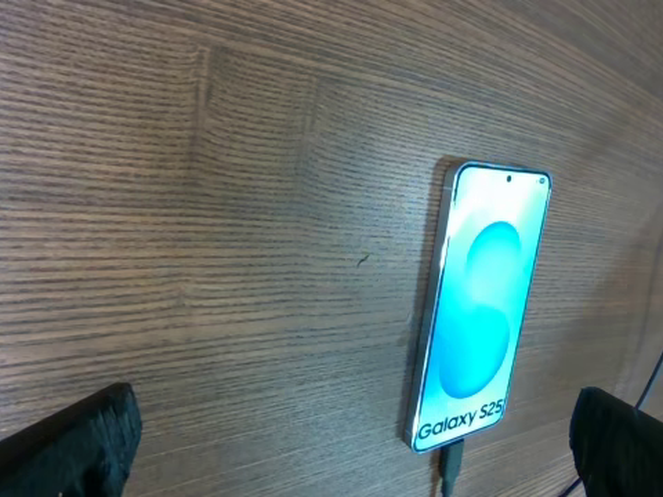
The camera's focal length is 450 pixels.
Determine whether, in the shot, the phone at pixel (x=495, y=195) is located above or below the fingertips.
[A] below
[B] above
B
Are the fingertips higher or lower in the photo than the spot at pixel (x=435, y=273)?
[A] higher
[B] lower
B
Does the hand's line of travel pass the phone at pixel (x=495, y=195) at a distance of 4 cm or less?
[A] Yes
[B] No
B
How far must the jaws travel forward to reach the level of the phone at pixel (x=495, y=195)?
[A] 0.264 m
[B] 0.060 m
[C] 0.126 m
C
